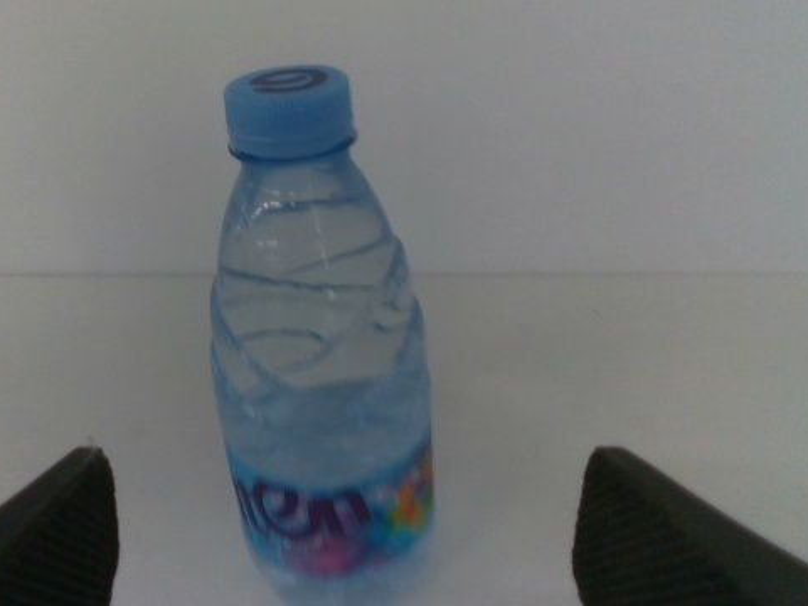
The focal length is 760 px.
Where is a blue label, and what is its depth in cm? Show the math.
Position in the image: (327, 532)
Edges: (242, 516), (432, 503)
Size in pixels = sqrt((432 - 242)**2 + (516 - 503)**2) = 190 px
Actual size ~ 6.0 cm
Depth = focal length * actual size / size in pixels = 760 * 6.0 / 190 = 24.0 cm
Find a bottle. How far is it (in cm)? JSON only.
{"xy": [318, 342], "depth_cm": 20.4}
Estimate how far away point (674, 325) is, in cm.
36.7
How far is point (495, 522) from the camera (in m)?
0.27
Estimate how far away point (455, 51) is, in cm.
36.3
